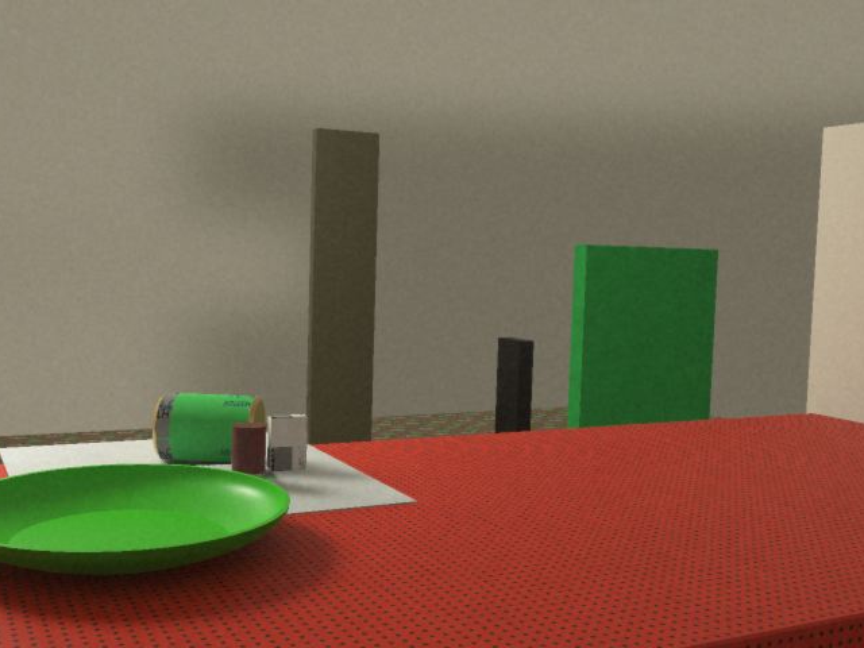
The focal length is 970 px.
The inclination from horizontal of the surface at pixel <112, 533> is 0°.
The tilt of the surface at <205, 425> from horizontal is 76°.
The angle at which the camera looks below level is 4°.
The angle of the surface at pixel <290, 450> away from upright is 0°.
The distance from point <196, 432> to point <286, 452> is 9.9 cm.
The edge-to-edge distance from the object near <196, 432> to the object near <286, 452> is 1.5 cm.
